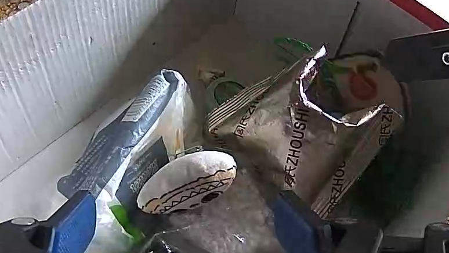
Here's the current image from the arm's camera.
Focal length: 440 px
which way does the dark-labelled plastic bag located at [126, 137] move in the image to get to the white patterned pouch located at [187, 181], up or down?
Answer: down
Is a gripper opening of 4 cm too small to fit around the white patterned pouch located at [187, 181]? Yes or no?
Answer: No
